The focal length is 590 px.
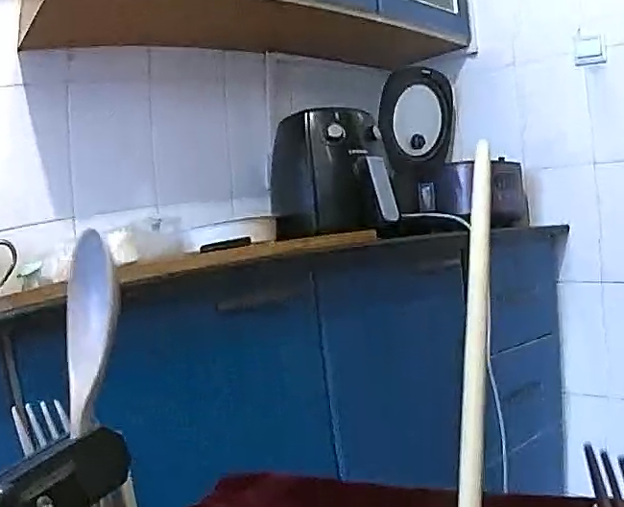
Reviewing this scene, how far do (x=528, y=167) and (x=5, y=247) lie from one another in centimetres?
123.7

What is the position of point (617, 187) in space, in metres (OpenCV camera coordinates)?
(0.714, -0.187, 1.280)

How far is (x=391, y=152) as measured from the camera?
58.27 inches

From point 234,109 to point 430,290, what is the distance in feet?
2.276

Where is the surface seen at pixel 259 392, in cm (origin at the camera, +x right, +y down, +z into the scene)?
(-7.9, 19.7, 84.1)

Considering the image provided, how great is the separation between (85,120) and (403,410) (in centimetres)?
90.6

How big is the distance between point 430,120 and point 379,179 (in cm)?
47.8

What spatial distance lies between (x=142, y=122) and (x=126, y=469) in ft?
4.018

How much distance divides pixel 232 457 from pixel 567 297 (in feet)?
3.252

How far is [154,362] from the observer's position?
0.740 meters

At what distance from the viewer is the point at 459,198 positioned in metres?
1.339

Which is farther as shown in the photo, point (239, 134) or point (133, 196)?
point (239, 134)

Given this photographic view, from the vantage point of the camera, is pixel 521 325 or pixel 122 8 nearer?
pixel 122 8

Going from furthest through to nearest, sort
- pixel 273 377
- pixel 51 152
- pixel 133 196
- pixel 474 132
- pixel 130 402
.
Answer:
pixel 474 132 → pixel 133 196 → pixel 51 152 → pixel 273 377 → pixel 130 402

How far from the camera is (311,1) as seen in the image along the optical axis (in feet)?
3.963

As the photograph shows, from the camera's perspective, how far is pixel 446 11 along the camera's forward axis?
1.486m

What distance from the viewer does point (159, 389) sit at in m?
0.741

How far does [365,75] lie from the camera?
5.580 feet

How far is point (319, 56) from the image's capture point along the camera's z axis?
156.6cm

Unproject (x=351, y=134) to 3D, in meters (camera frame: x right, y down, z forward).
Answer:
(0.075, -0.250, 1.228)

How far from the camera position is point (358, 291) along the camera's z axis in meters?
0.978

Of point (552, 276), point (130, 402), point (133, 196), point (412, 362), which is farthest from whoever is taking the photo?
point (552, 276)
